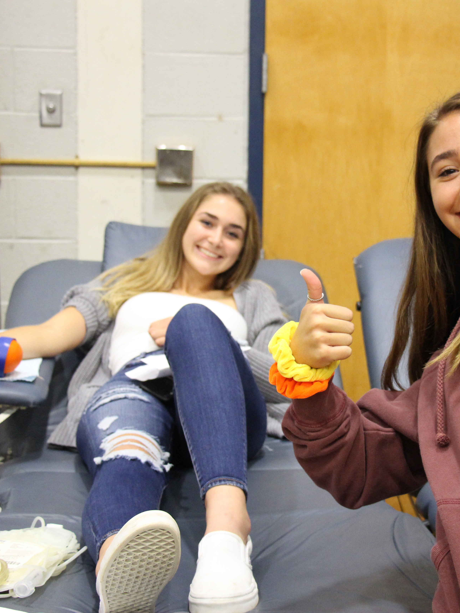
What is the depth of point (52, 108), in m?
2.260
